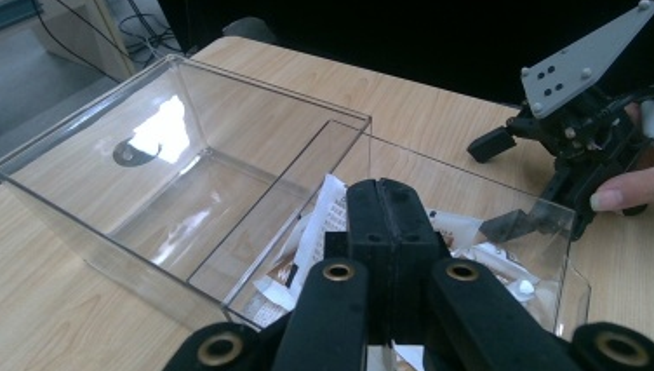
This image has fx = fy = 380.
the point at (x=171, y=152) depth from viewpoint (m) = 0.366
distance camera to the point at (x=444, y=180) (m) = 0.247
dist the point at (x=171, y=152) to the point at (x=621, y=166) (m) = 0.374
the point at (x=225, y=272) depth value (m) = 0.300
